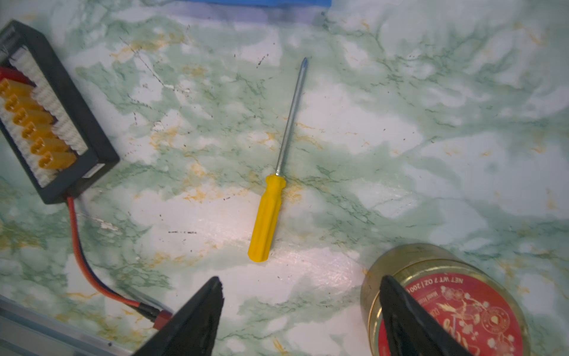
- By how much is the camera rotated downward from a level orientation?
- roughly 81 deg
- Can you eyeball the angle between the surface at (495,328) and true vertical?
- roughly 89 deg
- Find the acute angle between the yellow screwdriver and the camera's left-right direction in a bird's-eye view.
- roughly 75 deg
